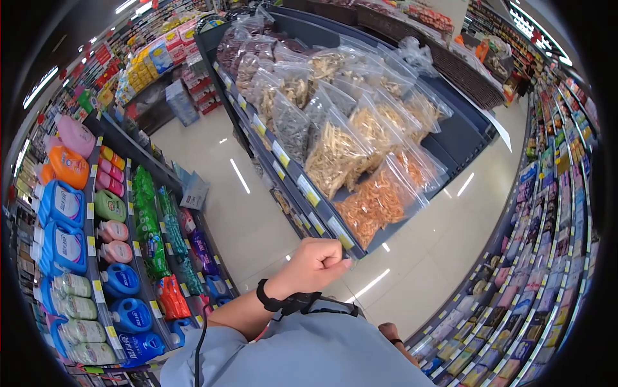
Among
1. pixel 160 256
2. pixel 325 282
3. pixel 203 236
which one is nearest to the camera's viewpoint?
pixel 325 282

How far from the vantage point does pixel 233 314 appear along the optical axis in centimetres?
30.1

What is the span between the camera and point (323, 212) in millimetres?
479

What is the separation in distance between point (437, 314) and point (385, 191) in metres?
1.740

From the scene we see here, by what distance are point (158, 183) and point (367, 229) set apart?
61.25 inches

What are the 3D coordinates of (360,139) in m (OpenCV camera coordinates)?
(0.115, -0.094, 0.389)

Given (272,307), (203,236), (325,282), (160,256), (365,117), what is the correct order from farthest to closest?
(203,236)
(160,256)
(365,117)
(272,307)
(325,282)

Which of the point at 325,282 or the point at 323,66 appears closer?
the point at 325,282

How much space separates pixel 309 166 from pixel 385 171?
0.169 meters

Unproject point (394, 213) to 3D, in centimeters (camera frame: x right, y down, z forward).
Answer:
(18.2, 5.5, 36.4)

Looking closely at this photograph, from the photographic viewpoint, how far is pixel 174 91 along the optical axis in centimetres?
195.9

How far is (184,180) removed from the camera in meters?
1.587

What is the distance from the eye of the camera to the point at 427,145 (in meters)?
0.472

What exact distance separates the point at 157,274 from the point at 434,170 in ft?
4.274

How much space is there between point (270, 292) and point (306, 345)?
122mm

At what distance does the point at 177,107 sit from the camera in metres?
2.151

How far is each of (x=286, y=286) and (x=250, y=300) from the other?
8.3cm

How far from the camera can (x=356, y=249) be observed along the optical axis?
0.417 metres

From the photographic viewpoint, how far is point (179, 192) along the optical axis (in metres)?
1.505

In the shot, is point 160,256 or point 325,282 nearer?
point 325,282

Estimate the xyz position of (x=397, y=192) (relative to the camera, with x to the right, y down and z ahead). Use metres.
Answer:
(0.199, 0.014, 0.389)

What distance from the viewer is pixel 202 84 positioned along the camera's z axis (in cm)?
210.7

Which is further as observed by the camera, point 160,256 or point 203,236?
point 203,236
